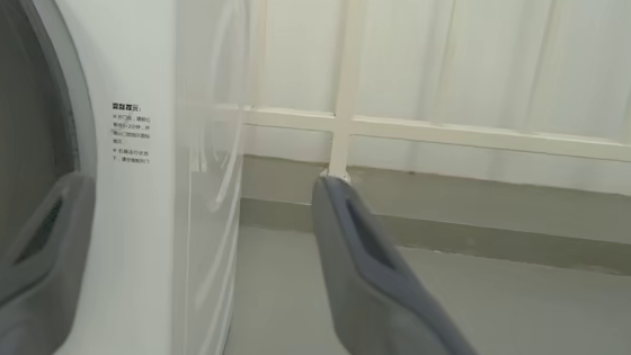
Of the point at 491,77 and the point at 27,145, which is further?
the point at 491,77

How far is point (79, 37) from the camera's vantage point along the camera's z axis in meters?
0.340

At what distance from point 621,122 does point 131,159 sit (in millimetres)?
1154

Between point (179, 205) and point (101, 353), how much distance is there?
5.79 inches

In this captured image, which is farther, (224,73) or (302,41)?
(302,41)

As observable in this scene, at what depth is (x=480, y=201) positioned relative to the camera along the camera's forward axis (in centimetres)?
132.4

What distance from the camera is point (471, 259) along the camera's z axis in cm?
124.4

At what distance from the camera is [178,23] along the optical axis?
34.1 cm

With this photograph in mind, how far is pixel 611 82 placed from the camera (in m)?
1.223

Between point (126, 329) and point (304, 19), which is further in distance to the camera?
point (304, 19)

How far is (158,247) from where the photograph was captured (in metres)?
0.405

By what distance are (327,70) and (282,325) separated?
53.2cm

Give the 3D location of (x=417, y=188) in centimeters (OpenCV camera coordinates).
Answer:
(22.0, 2.1, 133.3)

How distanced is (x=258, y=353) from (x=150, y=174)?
54.7 cm

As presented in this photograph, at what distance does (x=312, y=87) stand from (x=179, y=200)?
0.832 metres

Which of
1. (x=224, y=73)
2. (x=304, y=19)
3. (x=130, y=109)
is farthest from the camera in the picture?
(x=304, y=19)

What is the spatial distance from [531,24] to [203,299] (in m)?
0.919

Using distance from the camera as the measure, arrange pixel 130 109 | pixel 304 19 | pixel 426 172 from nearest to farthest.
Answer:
pixel 130 109 < pixel 304 19 < pixel 426 172

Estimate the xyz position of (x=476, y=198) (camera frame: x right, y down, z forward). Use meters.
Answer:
(0.340, 0.041, 1.331)

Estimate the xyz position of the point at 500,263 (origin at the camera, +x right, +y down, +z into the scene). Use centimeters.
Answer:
(36.1, 16.6, 125.2)

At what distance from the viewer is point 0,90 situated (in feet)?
1.041

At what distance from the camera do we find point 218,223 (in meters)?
0.575

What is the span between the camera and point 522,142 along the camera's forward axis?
124.5 centimetres
